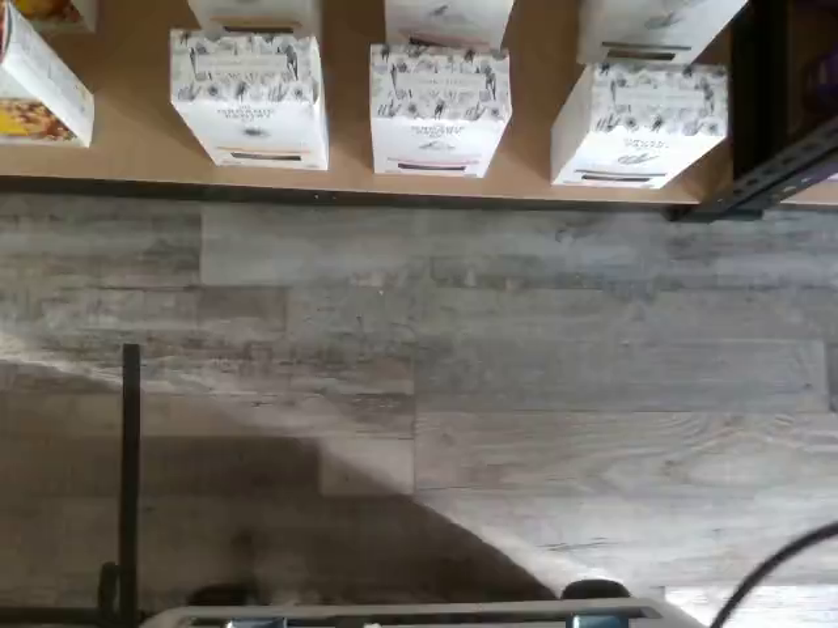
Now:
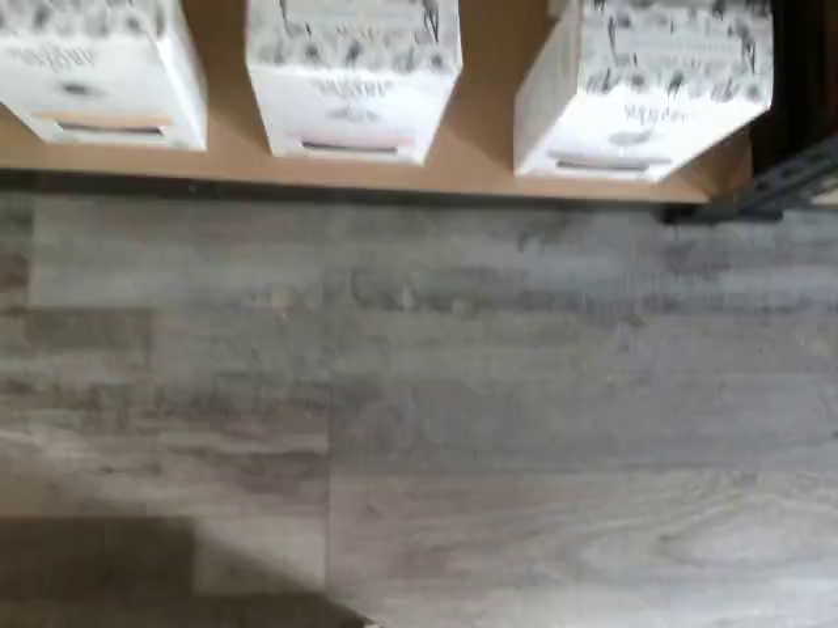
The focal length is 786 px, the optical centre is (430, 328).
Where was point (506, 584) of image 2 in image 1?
[546, 493]
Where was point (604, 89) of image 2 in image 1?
[608, 128]
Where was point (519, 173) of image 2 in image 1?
[555, 183]
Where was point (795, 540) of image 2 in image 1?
[775, 467]
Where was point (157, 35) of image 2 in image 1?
[314, 100]
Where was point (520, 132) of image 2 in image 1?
[555, 153]
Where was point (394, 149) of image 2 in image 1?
[463, 168]
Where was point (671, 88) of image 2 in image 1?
[654, 126]
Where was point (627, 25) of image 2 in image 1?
[624, 84]
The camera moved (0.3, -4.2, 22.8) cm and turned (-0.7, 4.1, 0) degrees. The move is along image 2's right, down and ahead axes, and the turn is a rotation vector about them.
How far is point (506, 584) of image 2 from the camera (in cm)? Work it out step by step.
In image 1: (546, 493)
Lens distortion: small
Corrected for the turn = (546, 493) rotated by (0.7, -4.1, 0) degrees = (489, 482)
Parallax in y = 482 − 584 = -102 px
Pixels from centre = 482 − 328 = 154 px
Depth = (focal length × move down − pixels from centre × move ahead) / parallax = (786 × (-4.2) − 154 × 22.8) / (-102) = (-3301.2 − 3511.2) / (-102) = -6812.4 / (-102) = 66.8 cm
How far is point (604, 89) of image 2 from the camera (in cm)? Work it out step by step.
In image 1: (608, 128)
Lens distortion: small
Corrected for the turn = (608, 128) rotated by (0.7, -4.1, 0) degrees = (550, 121)
Parallax in x = 550 − 604 = -54 px
Pixels from centre = 550 − 430 = 120 px
Depth = (focal length × move right − pixels from centre × move ahead) / parallax = (786 × 0.3 − 120 × 22.8) / (-54) = (235.8 − 2736) / (-54) = -2500.2 / (-54) = 46.3 cm
